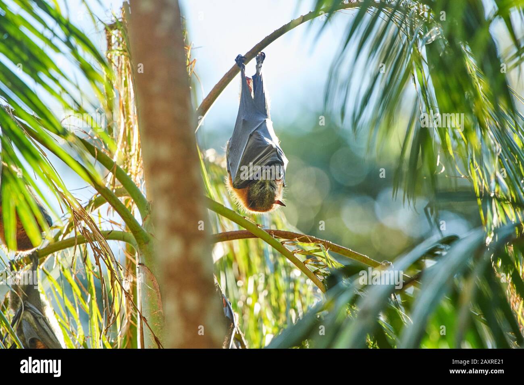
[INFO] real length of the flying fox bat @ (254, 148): 0.28 m
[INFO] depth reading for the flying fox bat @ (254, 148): 1.43 m
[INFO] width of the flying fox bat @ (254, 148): 0.10 m
